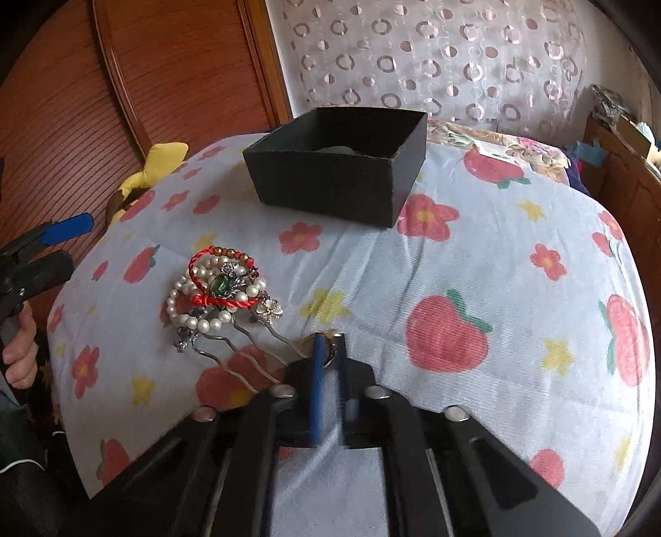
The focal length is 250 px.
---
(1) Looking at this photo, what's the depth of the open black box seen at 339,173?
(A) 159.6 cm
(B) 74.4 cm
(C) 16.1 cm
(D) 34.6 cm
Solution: (C)
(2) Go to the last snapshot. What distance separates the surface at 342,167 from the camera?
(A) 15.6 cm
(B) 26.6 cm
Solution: (A)
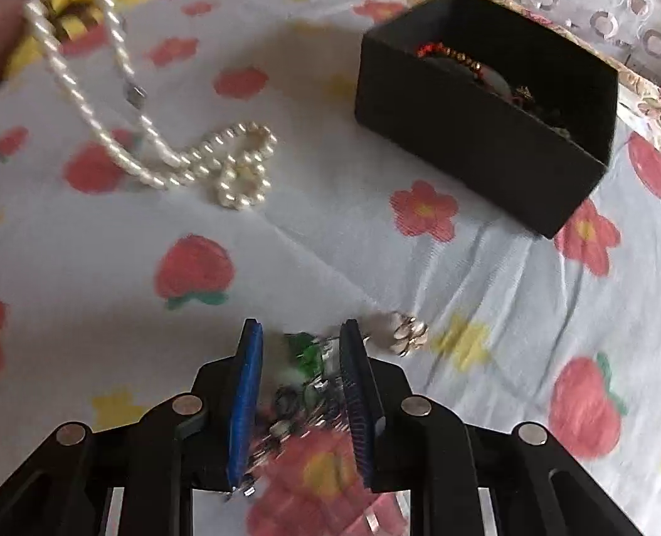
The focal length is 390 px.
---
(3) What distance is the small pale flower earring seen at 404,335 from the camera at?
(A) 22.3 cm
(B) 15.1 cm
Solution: (B)
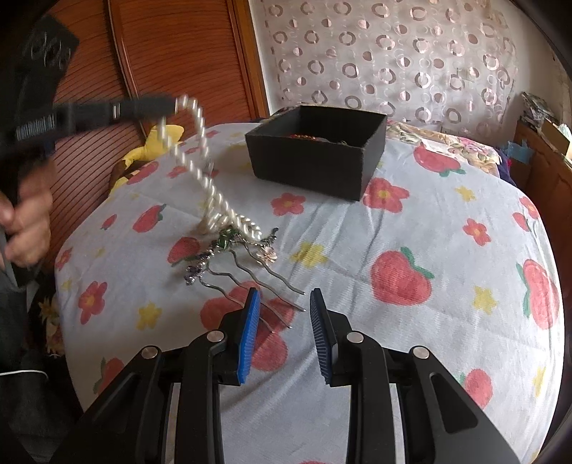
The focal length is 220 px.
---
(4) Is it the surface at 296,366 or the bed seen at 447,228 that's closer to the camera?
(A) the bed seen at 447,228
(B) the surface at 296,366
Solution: (B)
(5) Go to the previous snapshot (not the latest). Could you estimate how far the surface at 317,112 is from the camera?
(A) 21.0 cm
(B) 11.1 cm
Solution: (A)
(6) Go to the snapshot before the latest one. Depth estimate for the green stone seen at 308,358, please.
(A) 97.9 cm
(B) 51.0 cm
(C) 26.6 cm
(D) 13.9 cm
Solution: (D)
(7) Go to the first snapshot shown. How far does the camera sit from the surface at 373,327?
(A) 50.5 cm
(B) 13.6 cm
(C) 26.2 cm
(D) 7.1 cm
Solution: (B)
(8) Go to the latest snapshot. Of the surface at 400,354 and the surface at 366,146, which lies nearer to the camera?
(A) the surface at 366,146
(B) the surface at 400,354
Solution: (B)
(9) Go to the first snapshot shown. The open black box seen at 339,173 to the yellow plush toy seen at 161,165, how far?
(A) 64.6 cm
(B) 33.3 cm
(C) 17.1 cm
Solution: (A)
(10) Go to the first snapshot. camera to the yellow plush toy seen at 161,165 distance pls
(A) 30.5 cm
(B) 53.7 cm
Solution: (B)
